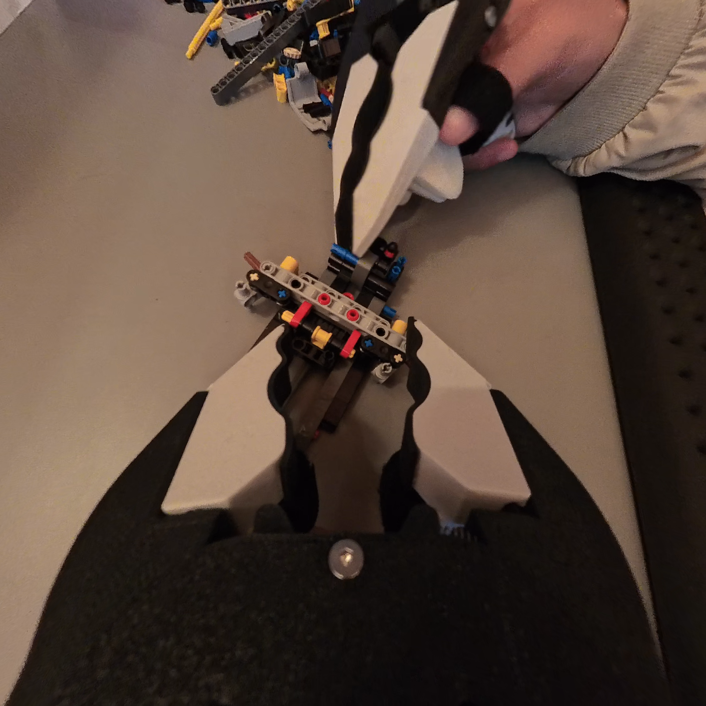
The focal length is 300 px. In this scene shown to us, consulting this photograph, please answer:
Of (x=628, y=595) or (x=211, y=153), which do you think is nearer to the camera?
(x=628, y=595)

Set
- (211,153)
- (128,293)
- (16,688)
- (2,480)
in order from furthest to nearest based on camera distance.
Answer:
(211,153) → (128,293) → (2,480) → (16,688)

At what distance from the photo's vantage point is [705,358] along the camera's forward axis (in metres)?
0.182

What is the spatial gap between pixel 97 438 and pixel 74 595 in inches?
4.34

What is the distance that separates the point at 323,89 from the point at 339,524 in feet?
0.989

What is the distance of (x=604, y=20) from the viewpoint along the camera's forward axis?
15.6cm

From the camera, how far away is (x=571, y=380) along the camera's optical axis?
186mm

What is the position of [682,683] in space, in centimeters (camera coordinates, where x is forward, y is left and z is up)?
(13.3, -14.8, -14.8)

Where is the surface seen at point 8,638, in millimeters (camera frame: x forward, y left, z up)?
(108, 126, -104)

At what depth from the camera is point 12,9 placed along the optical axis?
0.206m

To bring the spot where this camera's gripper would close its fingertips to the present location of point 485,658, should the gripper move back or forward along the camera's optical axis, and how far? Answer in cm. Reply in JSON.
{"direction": "back", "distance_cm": 11.3}

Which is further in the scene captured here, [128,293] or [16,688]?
[128,293]

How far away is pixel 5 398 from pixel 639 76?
0.383m

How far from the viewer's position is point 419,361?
10.5 centimetres

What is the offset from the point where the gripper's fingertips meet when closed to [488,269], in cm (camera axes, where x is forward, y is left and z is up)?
(5.3, -9.4, 4.4)

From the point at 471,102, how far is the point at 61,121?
24.5 cm

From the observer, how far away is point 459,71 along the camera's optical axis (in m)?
0.119

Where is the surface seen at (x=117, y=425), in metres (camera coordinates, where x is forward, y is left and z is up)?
(0.137, 0.109, -0.033)

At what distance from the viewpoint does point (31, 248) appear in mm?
157

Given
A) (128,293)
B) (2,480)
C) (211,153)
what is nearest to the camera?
(2,480)

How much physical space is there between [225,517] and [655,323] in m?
0.255

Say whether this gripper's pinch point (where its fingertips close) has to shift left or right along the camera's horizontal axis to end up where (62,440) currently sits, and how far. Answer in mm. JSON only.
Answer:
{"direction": "left", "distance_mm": 129}

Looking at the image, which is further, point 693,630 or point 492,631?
point 693,630

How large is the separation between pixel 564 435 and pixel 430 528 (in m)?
0.159

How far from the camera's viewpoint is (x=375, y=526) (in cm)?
14.0

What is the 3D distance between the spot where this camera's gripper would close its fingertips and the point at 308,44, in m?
0.235

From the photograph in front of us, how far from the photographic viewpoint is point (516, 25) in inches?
5.44
